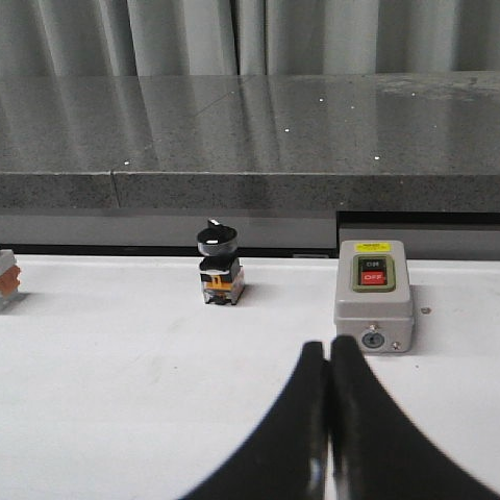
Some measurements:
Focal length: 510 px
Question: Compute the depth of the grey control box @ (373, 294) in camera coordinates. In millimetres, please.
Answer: 382

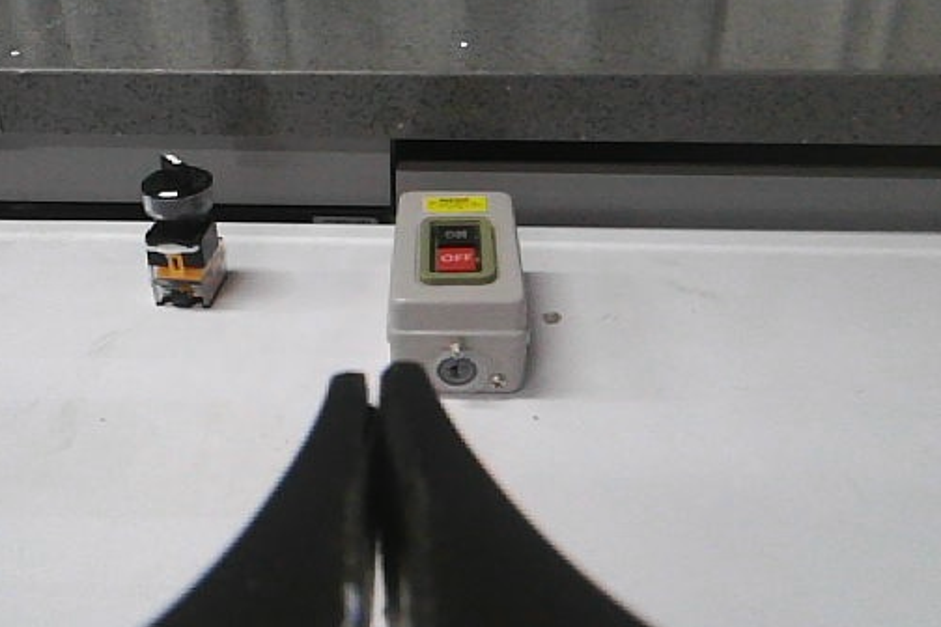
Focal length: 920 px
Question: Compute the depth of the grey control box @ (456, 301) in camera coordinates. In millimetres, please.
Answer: 375

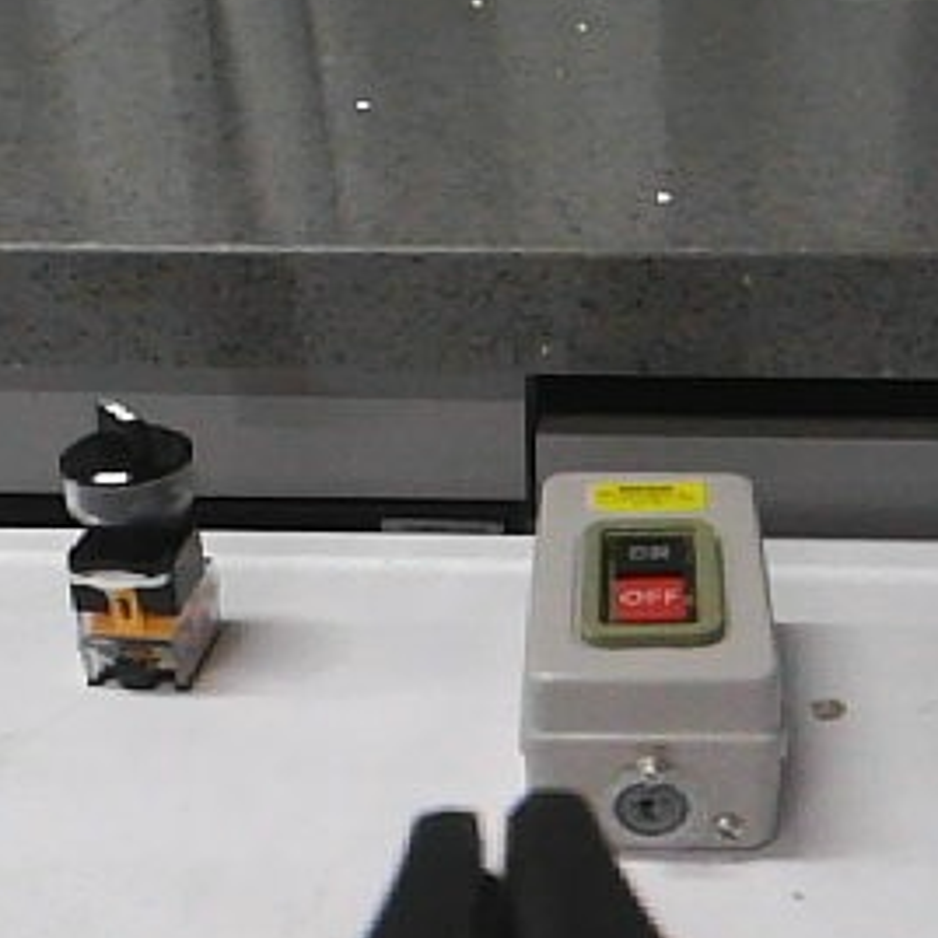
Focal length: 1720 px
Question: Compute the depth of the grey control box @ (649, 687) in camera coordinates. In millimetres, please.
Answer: 375

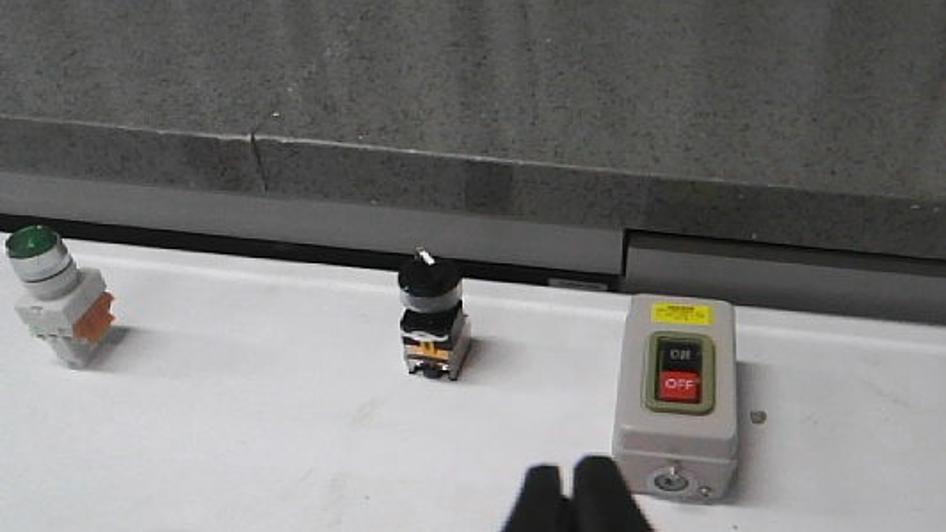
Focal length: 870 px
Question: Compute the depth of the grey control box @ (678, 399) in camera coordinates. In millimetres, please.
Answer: 418

